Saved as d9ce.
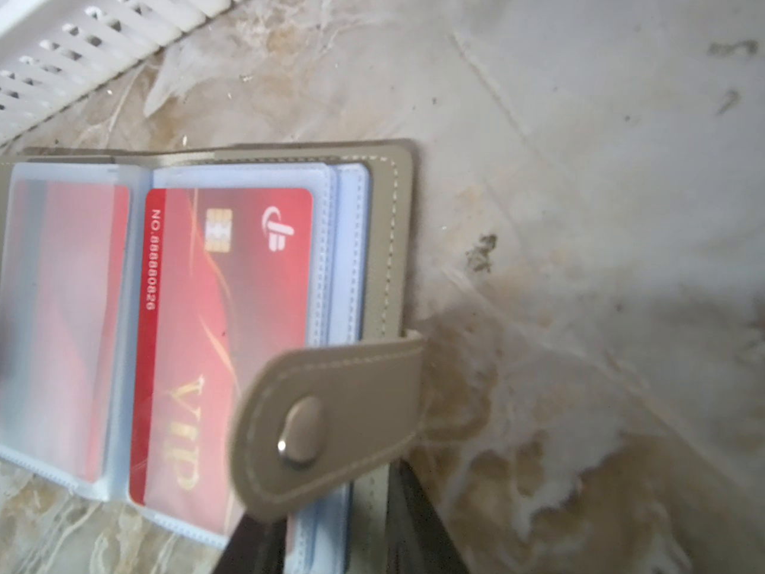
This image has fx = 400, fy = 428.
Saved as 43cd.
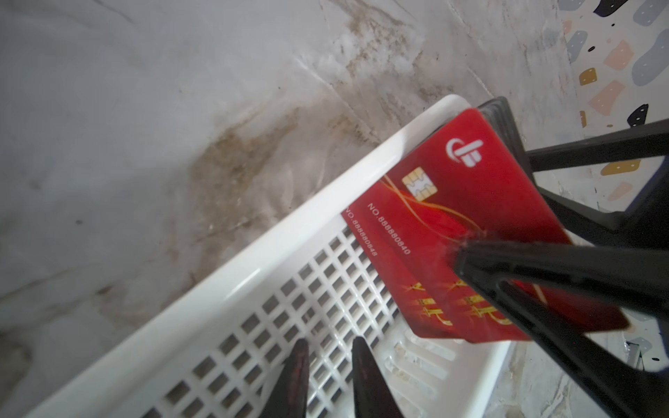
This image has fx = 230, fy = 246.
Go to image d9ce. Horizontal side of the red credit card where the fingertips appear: right
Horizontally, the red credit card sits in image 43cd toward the right.
